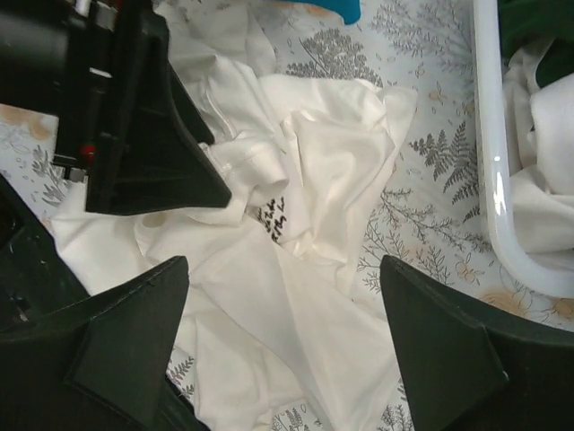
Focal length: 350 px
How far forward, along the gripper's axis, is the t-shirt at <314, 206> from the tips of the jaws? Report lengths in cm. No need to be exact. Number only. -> 12
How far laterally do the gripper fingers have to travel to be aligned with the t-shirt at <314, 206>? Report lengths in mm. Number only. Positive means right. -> 24
